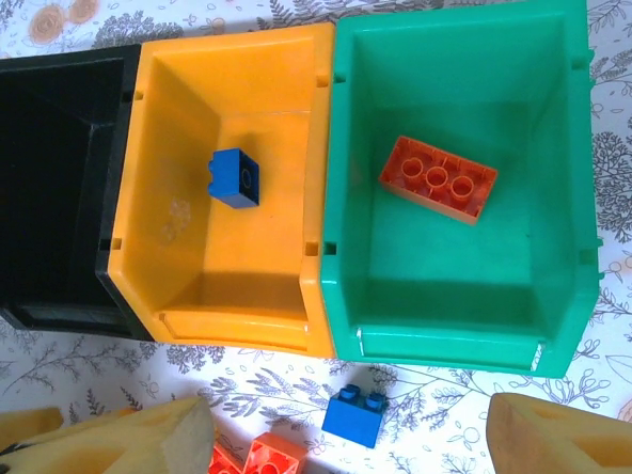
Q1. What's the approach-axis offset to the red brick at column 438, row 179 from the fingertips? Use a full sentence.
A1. In the pointing direction, the distance still to close between the jaws and the red brick at column 438, row 179 is 17.9 centimetres.

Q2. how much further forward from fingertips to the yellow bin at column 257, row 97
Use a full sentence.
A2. The axial distance from the jaws to the yellow bin at column 257, row 97 is 23.1 centimetres.

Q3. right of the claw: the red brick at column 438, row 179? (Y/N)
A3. Y

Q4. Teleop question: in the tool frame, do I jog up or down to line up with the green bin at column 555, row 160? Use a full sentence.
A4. In gripper coordinates, the vertical direction toward the green bin at column 555, row 160 is up.

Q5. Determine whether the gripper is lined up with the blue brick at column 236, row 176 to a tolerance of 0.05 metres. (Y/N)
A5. N

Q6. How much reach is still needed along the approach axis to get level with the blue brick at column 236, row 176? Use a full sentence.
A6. Counting only the direction the gripper points, the blue brick at column 236, row 176 is ahead of the jaw tips by 19.6 centimetres.

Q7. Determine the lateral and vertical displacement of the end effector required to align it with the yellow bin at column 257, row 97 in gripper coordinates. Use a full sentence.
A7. To line the gripper up with the yellow bin at column 257, row 97 in its own frame, it should move 5.8 centimetres to the left and 5.0 centimetres up.

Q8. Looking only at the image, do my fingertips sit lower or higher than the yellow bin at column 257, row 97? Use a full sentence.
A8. In the image, the fingertips appear lower than the yellow bin at column 257, row 97.

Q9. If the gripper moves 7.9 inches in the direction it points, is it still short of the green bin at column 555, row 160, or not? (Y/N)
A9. N

